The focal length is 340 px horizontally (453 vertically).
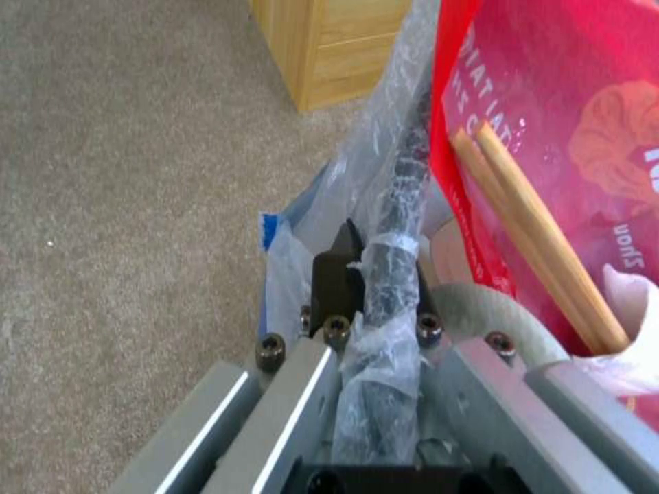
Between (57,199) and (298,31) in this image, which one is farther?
(298,31)

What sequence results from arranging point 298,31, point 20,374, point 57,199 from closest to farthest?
1. point 20,374
2. point 57,199
3. point 298,31

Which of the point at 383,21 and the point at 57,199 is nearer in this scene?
the point at 57,199

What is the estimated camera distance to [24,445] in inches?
12.01

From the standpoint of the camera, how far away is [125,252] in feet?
1.298

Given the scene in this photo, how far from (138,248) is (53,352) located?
0.114 m

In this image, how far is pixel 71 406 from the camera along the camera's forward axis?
1.063 ft

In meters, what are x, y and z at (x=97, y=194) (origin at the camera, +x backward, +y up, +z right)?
(-0.416, 0.050, -0.290)

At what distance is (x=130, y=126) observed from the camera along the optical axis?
0.466 meters

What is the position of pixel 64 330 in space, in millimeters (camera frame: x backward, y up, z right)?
(-348, -65, -278)

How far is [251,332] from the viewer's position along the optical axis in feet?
1.287

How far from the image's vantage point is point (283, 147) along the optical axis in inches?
20.16

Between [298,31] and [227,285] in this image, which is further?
[298,31]

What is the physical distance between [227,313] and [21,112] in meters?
0.350

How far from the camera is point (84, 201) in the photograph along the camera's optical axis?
0.409 meters

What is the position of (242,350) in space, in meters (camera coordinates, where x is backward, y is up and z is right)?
(-0.381, -0.088, -0.098)

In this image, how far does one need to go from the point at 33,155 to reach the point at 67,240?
11.2 cm

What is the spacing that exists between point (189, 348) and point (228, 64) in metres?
0.364

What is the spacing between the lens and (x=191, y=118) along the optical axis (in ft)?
1.625

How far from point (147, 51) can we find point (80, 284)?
0.309 metres

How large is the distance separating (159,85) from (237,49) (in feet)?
0.458

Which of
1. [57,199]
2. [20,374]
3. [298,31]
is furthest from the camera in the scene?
[298,31]

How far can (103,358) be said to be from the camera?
347 millimetres
